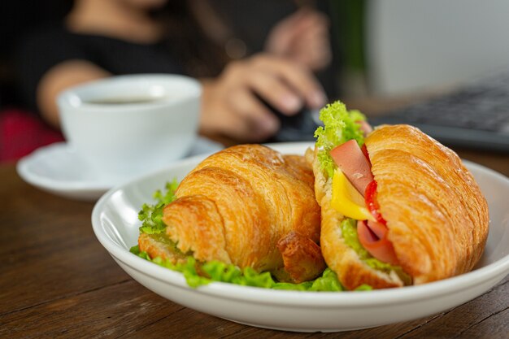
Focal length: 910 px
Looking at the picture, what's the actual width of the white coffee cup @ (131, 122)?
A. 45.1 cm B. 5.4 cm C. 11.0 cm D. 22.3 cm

C

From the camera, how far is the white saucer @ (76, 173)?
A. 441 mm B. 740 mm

B

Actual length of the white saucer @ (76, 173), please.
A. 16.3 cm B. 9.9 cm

A

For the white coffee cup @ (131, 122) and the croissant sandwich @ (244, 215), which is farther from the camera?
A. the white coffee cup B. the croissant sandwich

A

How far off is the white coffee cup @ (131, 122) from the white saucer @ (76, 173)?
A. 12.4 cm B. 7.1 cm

B

